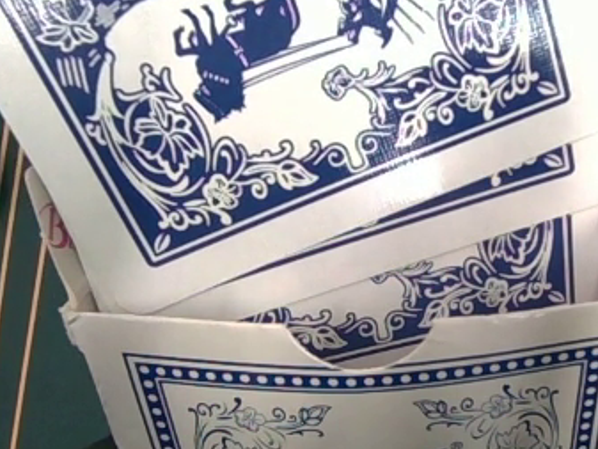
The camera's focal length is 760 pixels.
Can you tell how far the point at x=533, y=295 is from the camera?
about 3.5 in

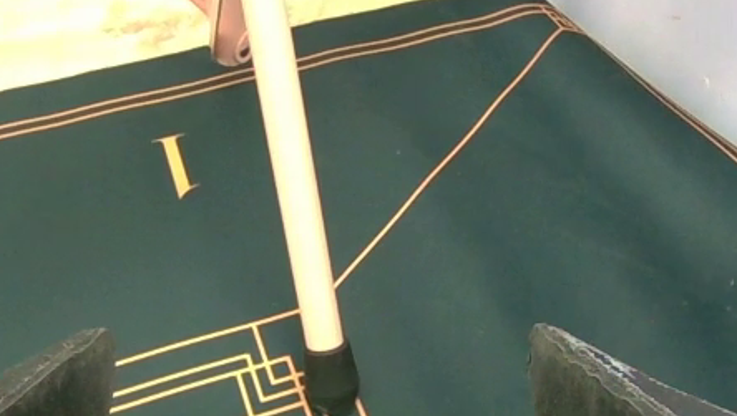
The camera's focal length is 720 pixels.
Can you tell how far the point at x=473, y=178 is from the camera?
about 13.6 in

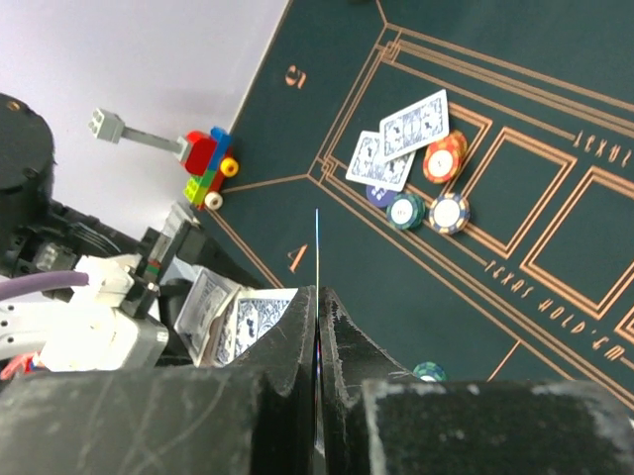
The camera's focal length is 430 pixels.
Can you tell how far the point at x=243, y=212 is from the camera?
about 27.3 in

